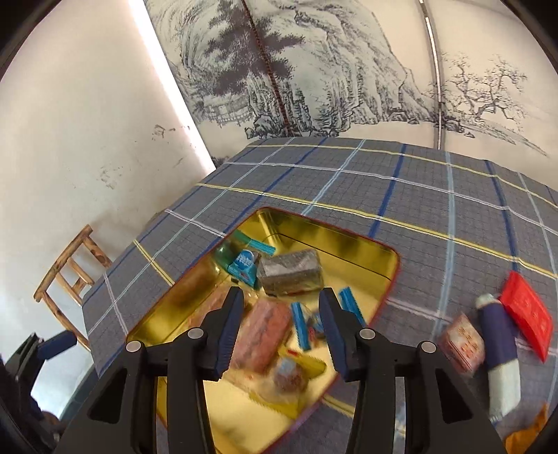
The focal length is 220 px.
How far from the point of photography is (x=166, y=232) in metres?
0.391

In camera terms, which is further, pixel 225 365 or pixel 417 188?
pixel 417 188

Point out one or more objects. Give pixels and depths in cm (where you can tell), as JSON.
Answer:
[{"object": "patterned pink packet", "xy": [462, 344]}, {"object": "navy-and-white tube", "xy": [500, 356]}, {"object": "blue-edged candy", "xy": [307, 325], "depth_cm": 17.6}, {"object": "red packet", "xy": [527, 314]}]

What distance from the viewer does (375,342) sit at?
68 mm

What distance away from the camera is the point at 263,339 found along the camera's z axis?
0.567 feet

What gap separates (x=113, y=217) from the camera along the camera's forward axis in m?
0.753

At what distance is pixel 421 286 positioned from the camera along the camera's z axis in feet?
0.588

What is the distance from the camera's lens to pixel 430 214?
9.45 inches

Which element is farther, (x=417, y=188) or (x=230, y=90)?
(x=230, y=90)

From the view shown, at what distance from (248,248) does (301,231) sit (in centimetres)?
6.5

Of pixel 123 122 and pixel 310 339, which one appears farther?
pixel 123 122

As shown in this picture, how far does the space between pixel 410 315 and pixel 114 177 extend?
3.487 ft

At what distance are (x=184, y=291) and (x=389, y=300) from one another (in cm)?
21.4

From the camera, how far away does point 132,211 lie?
0.823 metres

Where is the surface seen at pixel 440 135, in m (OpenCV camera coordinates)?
(0.440, -0.278, 0.418)

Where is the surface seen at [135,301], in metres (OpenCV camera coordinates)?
(-0.227, 0.102, 0.272)

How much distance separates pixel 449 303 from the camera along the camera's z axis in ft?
0.507

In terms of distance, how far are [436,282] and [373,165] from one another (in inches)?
10.31
